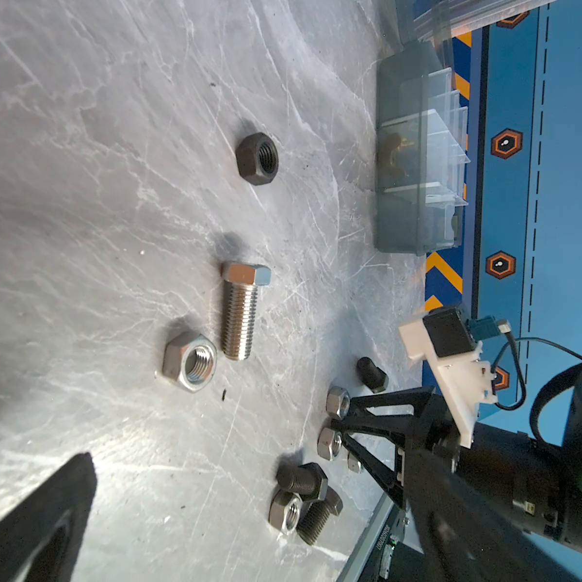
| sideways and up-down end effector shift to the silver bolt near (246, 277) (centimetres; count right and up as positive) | -0.1, 1.5 |
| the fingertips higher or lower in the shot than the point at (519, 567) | higher |
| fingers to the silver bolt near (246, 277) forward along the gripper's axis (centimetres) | 9.1 |
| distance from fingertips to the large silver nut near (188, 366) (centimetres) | 6.9 |
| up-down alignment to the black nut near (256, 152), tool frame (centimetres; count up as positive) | 6.8 |
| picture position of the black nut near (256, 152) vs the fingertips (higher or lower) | higher |
